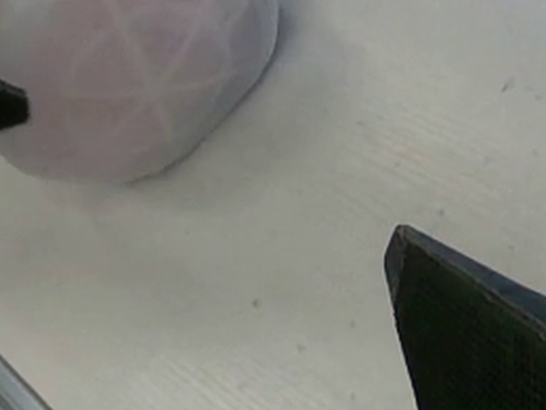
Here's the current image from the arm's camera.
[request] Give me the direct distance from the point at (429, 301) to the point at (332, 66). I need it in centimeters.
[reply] About 32.0 cm.
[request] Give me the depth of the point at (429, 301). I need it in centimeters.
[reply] Looks like 13.3 cm.
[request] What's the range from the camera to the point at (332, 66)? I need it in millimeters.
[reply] Depth: 441 mm.
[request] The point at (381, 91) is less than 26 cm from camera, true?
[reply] no
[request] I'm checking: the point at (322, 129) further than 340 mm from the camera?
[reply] yes
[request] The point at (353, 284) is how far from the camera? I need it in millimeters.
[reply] The depth is 408 mm.
